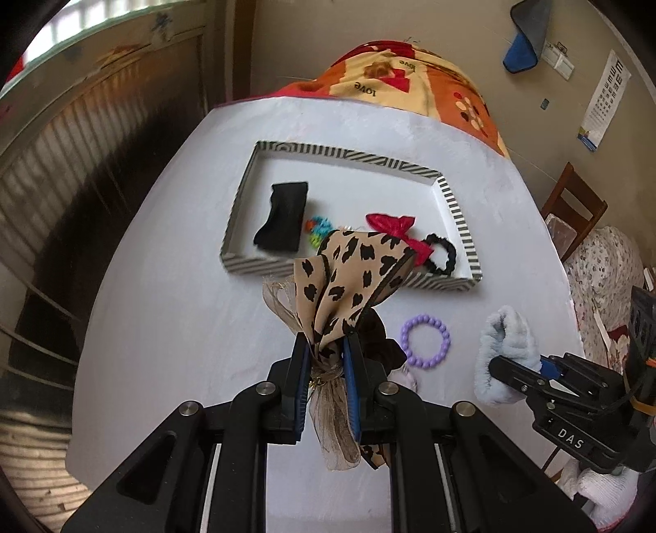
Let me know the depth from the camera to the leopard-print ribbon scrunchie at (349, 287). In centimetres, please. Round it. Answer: roughly 11 centimetres
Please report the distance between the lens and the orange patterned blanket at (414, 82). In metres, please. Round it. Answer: roughly 0.47 metres
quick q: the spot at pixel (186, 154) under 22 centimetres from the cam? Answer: no
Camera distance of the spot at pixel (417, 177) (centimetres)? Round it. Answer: roughly 42 centimetres
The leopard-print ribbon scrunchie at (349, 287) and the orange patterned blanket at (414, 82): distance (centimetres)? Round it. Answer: roughly 63 centimetres
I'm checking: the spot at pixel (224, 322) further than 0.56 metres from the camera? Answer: no
